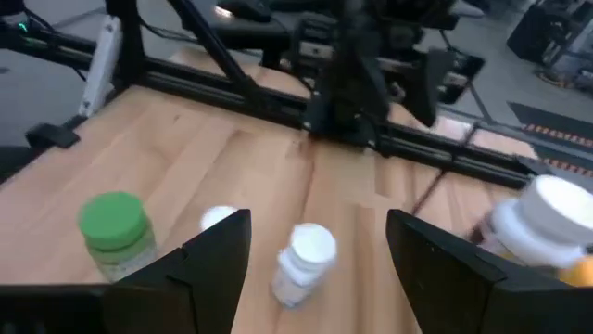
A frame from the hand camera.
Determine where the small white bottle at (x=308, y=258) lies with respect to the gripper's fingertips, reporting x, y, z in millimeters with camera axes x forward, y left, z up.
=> (135, 0, -54)
